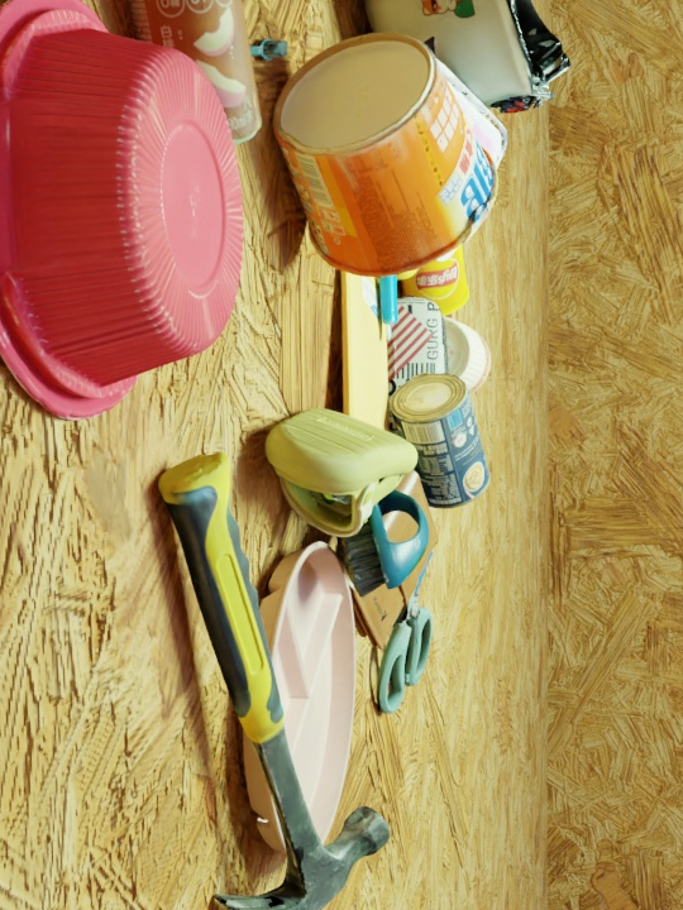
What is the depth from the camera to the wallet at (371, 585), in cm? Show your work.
Opposite edges: (416, 472), (376, 647)
True span parallel to the image plane: about 16.0 cm
Apparent span = sqrt((416 - 376)^2 + (647 - 472)^2) = 180 px
Focal length: about 1160 px
Depth = focal length * true span / apparent span = 1160 * 16.0 / 180 = 103.1 cm
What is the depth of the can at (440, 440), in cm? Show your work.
Opposite edges: (417, 375), (465, 503)
True span parallel to the image plane: about 13.0 cm
Apparent span = sqrt((465 - 417)^2 + (503 - 375)^2) = 137 px
Depth = focal length * true span / apparent span = 1160 * 13.0 / 137 = 110.1 cm
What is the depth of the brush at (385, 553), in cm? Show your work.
Opposite edges: (423, 510), (352, 584)
True span parallel to the image plane: about 8.2 cm
Apparent span = sqrt((423 - 352)^2 + (584 - 510)^2) = 103 px
Depth = focal length * true span / apparent span = 1160 * 8.2 / 103 = 92.3 cm
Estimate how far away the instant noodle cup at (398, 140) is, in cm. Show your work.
Opposite edges: (330, 48), (432, 261)
True span parallel to the image plane: about 17.0 cm
Apparent span = sqrt((432 - 330)^2 + (261 - 48)^2) = 236 px
Depth = focal length * true span / apparent span = 1160 * 17.0 / 236 = 83.6 cm
